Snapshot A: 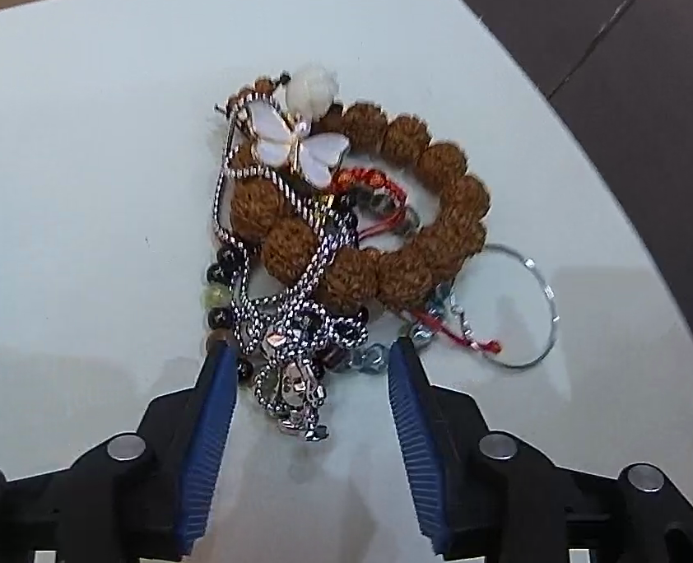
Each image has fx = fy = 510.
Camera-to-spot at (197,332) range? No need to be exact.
15 cm
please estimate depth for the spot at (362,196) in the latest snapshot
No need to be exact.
17 cm
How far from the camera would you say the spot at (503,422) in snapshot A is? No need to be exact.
17 cm
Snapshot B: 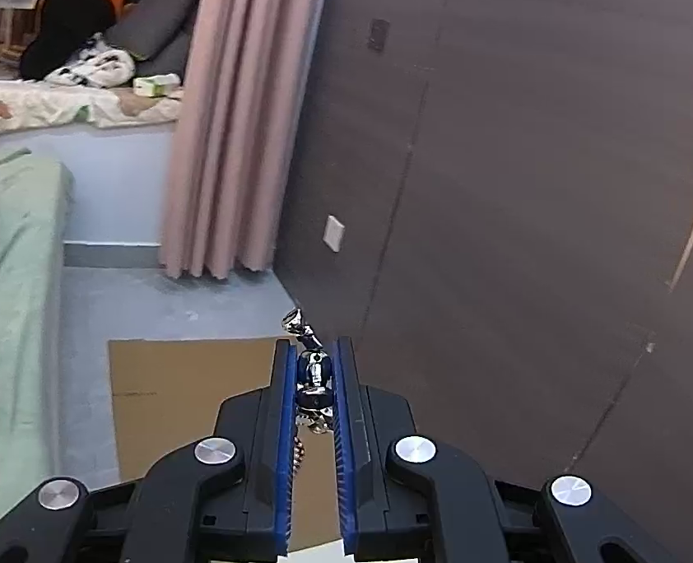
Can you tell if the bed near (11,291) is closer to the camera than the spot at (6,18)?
yes
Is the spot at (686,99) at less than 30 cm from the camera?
no
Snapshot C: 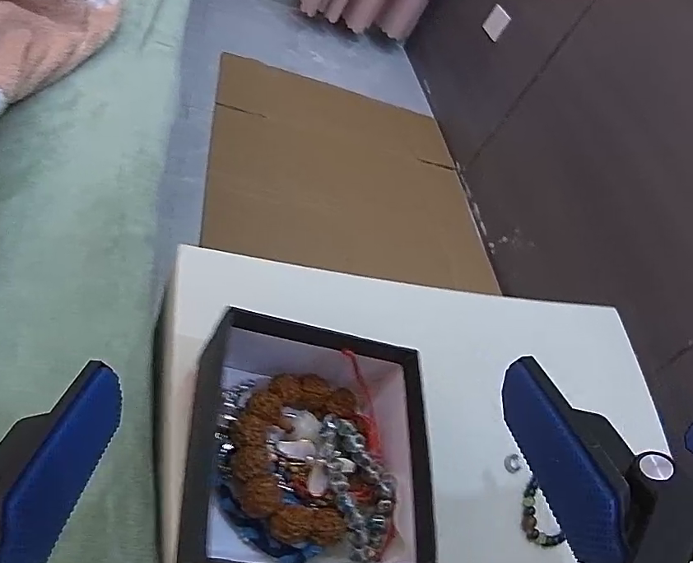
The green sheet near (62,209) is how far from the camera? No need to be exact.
28 cm
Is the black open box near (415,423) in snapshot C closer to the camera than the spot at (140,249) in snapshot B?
yes
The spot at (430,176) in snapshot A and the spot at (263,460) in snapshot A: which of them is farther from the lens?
the spot at (430,176) in snapshot A
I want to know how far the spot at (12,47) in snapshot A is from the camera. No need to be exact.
16 cm
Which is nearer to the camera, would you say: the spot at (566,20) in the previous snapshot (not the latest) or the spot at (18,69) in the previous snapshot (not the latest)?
the spot at (566,20) in the previous snapshot (not the latest)
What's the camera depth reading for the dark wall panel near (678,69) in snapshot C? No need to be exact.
76 cm
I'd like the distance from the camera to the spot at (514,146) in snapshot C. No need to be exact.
118 cm
